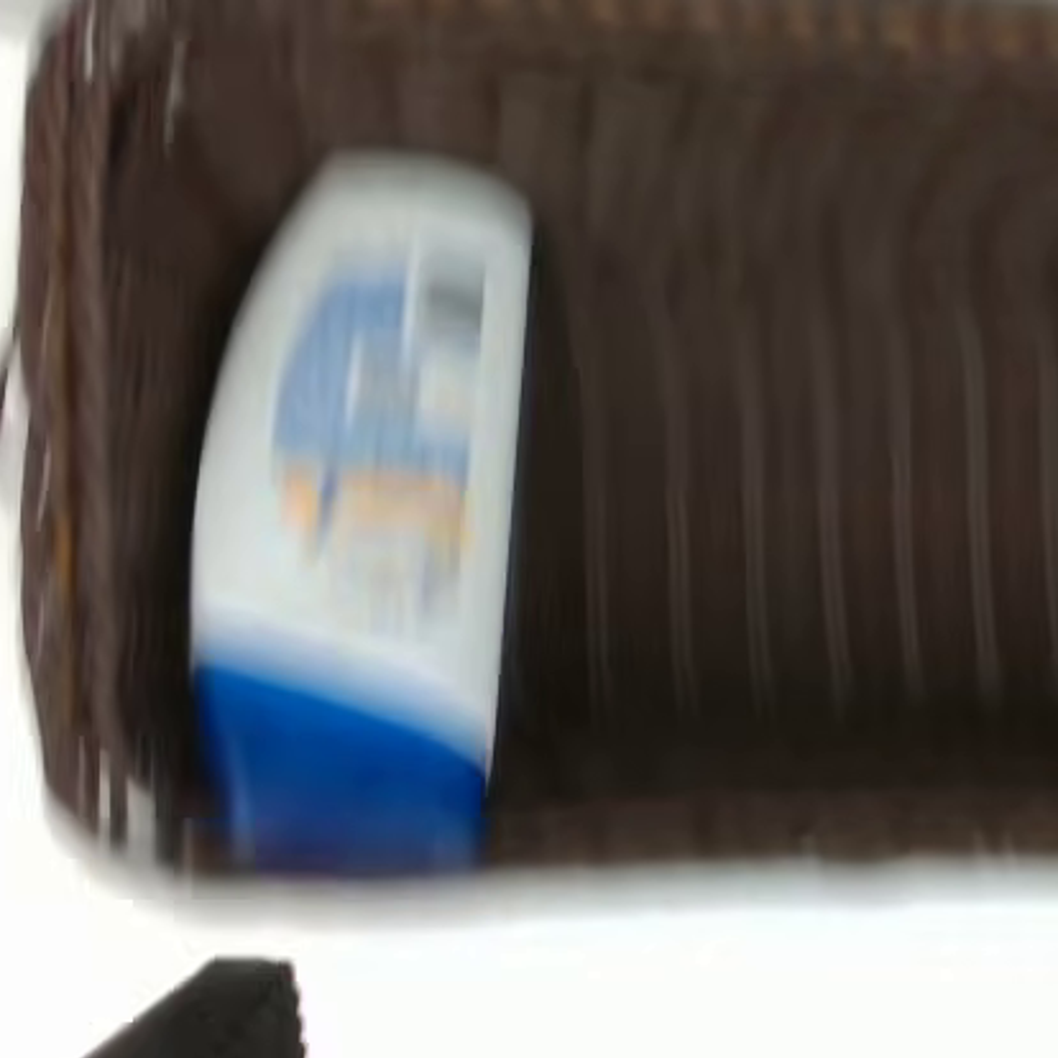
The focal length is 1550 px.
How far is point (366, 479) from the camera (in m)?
0.309
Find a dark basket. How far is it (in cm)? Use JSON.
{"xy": [1010, 479], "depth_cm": 44.0}
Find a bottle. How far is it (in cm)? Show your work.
Pixel: (364, 433)
Endpoints: (199, 501), (509, 527)
Apparent span = sqrt((509 - 199)^2 + (527 - 501)^2) = 311 px
True span: about 6.0 cm
Distance from the camera = focal length * true span / apparent span = 1550 * 6.0 / 311 = 29.9 cm
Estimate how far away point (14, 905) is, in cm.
36.3
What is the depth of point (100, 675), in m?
0.274
